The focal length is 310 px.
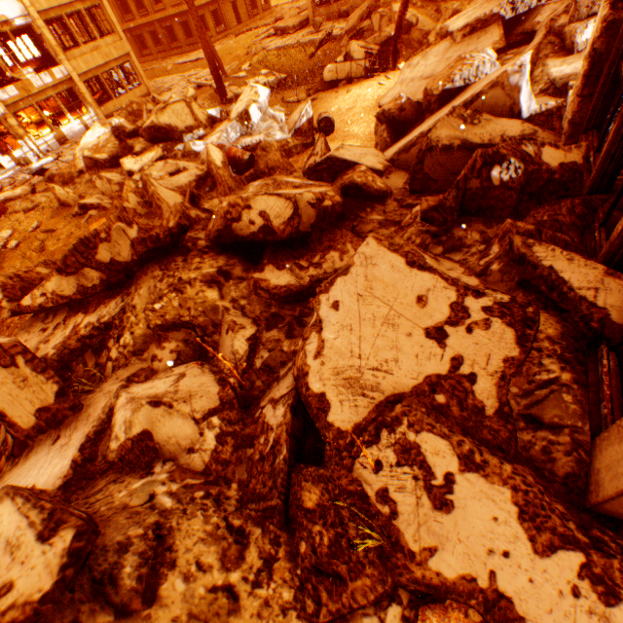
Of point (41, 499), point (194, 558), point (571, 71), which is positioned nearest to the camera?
point (41, 499)

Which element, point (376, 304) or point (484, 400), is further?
point (376, 304)

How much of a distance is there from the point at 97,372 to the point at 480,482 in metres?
4.26

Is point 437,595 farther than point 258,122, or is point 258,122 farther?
point 258,122

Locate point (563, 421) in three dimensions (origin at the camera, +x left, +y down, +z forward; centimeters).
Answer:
(-169, 73, 209)

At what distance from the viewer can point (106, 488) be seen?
8.02 feet

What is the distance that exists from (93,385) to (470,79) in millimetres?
8456

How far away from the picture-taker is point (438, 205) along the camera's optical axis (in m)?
3.32

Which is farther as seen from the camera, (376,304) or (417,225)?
(417,225)

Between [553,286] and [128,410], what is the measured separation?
3756mm

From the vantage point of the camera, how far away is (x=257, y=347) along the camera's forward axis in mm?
3527

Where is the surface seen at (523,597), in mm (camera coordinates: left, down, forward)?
(-1181, 1594, 1738)

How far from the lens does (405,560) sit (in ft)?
6.67

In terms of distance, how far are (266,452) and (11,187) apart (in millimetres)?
20124

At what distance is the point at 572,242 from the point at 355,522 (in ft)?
9.78

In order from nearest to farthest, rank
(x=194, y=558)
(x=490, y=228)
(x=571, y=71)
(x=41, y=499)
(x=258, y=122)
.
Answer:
(x=41, y=499) → (x=194, y=558) → (x=490, y=228) → (x=571, y=71) → (x=258, y=122)

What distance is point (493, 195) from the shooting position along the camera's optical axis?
135 inches

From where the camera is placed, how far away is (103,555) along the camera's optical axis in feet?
6.20

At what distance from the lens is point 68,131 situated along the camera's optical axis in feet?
66.3

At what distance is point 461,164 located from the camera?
16.0 feet

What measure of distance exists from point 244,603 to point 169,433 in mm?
1444

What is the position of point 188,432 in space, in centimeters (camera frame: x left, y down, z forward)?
(110, 109, 279)

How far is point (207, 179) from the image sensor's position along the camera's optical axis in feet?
23.3
